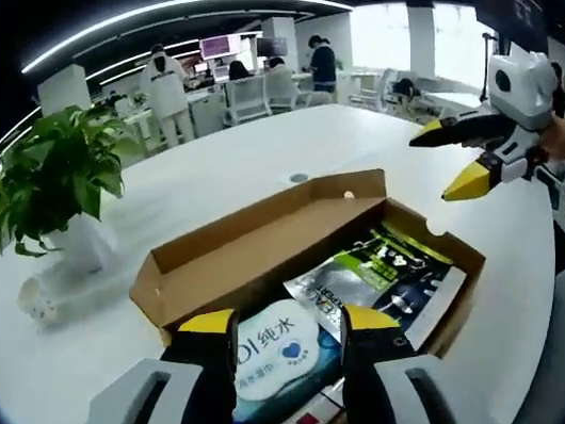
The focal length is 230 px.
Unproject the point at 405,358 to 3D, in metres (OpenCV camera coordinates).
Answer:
(0.042, 0.050, 0.056)

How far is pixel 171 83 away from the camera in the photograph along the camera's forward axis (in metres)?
1.98

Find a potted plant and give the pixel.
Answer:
[55, 173]

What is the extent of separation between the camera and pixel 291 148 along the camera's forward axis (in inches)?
25.47

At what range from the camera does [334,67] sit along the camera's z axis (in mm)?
2786

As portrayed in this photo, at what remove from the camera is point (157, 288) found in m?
0.22

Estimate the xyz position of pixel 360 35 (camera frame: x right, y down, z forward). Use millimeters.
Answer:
(1854, -4187, 3912)

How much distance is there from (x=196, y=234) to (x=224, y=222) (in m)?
0.05

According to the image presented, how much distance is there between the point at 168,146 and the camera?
2414 millimetres

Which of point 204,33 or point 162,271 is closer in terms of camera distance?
point 162,271

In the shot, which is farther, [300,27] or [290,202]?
[300,27]

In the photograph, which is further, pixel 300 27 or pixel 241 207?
pixel 300 27

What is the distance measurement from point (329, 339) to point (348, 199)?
0.702 feet

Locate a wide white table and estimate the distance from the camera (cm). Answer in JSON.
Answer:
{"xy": [253, 167], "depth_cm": 57.0}

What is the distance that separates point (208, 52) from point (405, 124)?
2.94 metres

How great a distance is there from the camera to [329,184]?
1.210 ft

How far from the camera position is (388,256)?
0.747ft

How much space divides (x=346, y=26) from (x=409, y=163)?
5.81 meters

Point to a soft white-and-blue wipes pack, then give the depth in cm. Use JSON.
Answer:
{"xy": [279, 355], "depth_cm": 15.6}

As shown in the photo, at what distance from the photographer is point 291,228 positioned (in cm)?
30.0

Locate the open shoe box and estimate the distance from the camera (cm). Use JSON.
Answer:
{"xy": [253, 247], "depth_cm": 28.2}
